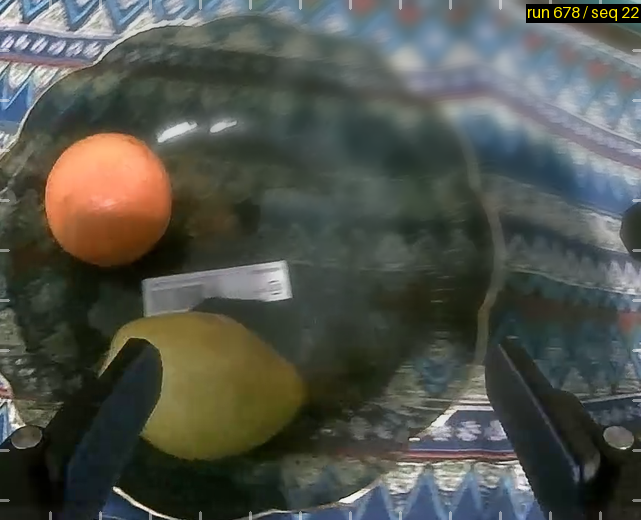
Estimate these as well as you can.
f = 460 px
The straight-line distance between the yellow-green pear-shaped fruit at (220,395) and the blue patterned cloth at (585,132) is 12.1 inches.
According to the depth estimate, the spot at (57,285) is 8.5 inches from the camera.
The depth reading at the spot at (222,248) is 9.2 inches.
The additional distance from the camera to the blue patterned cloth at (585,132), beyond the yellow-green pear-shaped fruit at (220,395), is 5.2 inches.
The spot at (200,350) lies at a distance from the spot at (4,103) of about 8.7 inches.
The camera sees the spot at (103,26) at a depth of 9.8 inches.
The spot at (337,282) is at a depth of 9.3 inches.
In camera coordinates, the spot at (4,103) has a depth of 9.1 inches.
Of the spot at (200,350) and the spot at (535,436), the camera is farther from the spot at (200,350).
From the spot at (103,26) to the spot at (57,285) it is 6.8 inches.
